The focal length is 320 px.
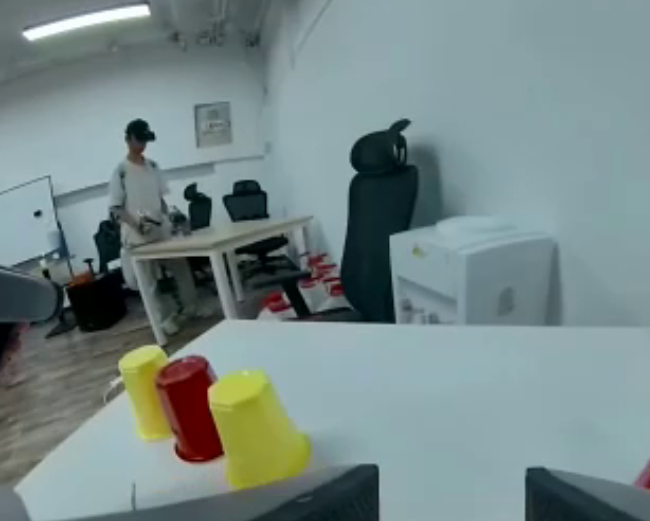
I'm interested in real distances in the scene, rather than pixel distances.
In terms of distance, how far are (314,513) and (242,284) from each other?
3844 mm

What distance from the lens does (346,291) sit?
4.521 ft

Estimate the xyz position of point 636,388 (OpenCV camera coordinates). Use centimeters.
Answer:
(30.3, 12.6, 20.0)

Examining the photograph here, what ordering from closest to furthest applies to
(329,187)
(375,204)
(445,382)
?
(445,382) < (375,204) < (329,187)

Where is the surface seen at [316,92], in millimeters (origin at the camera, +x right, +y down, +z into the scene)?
(-115, -1188, 2282)

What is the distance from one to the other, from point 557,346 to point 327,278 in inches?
57.04

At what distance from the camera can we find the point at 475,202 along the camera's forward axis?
2.885 feet

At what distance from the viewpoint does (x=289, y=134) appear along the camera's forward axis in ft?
10.74

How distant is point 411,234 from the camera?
2.481ft

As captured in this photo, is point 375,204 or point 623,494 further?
point 375,204

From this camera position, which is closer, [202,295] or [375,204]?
[375,204]

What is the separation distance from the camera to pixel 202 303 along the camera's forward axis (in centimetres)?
325.7

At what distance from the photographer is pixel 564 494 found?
51 mm

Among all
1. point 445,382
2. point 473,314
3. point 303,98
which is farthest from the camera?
point 303,98

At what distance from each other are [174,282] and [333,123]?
1.99 m

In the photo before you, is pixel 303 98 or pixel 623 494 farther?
pixel 303 98

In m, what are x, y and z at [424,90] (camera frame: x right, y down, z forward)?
(0.308, -0.612, 1.052)

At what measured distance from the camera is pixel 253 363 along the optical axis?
437 mm

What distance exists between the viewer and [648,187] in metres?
0.38

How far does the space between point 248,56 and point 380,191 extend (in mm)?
4491

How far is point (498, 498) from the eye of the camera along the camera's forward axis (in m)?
0.16

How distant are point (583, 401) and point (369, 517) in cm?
26.7

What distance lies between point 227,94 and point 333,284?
4.03 metres
